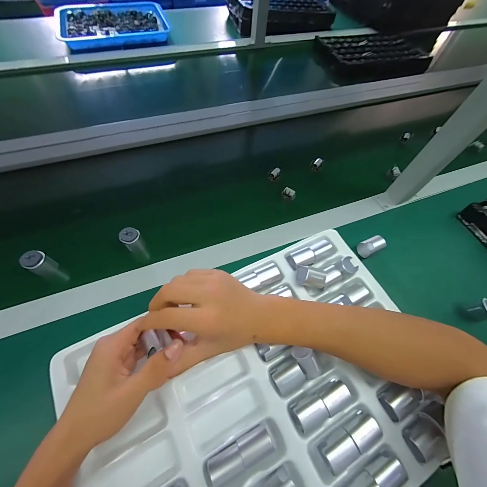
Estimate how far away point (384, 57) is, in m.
0.790
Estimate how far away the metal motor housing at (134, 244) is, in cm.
39.8
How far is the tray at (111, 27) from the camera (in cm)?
75.0
